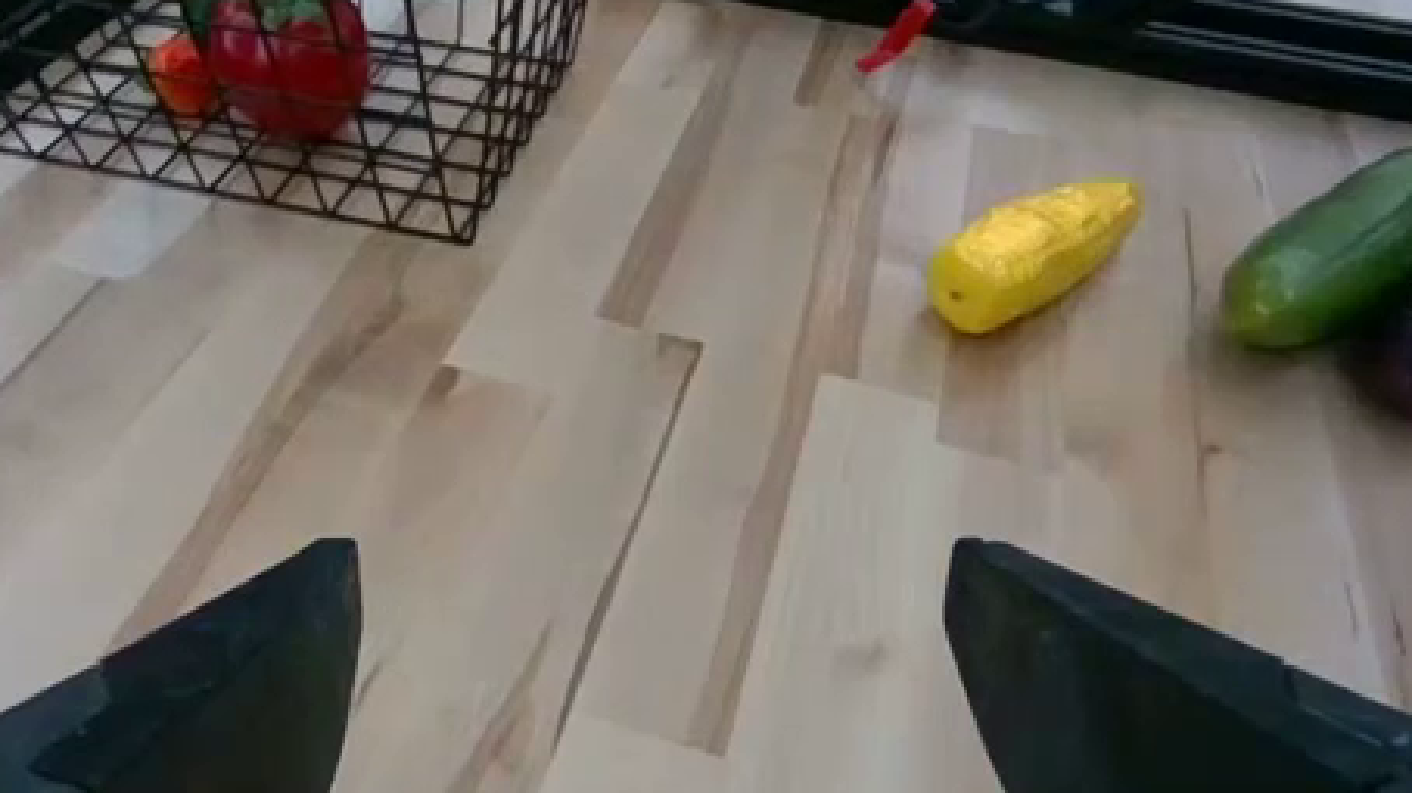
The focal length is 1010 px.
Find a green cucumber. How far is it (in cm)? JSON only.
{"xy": [1317, 275], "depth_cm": 36.4}
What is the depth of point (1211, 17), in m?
0.54
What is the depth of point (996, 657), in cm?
9.7
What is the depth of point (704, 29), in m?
0.54
